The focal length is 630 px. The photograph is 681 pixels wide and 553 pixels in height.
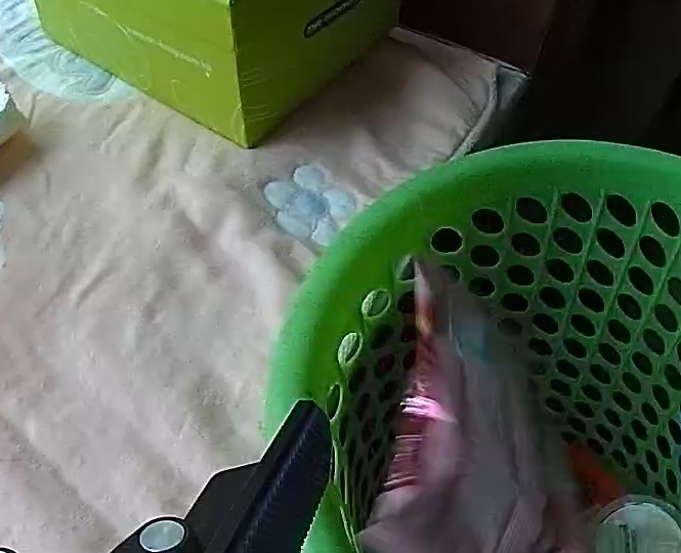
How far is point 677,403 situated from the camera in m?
0.331

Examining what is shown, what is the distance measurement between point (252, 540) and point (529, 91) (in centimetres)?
35.3

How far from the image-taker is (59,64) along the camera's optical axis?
0.355 metres

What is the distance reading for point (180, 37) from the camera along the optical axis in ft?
0.901

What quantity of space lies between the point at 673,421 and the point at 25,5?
53.6cm

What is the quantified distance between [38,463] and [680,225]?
0.982 ft

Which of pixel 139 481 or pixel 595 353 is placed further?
pixel 595 353

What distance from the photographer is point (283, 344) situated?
20.1 cm

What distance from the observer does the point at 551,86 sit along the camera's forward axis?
0.393m

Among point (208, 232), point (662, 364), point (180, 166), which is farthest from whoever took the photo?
point (662, 364)

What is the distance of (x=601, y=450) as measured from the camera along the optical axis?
1.298 ft

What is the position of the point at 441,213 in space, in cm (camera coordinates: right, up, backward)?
(4.2, 2.6, -25.7)

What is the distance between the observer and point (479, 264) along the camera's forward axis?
289mm

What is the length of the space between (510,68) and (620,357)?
7.55 inches

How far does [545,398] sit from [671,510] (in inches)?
4.47

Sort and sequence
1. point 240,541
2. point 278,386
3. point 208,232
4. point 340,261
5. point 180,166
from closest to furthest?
point 240,541 < point 278,386 < point 340,261 < point 208,232 < point 180,166

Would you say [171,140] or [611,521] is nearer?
[171,140]

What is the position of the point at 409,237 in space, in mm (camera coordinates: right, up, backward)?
(27, 16, -249)

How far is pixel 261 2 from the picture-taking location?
252 mm

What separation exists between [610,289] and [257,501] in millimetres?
271

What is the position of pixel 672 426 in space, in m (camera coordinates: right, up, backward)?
(0.201, -0.097, -0.344)

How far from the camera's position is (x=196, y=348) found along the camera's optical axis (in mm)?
237

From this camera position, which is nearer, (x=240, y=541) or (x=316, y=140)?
(x=240, y=541)
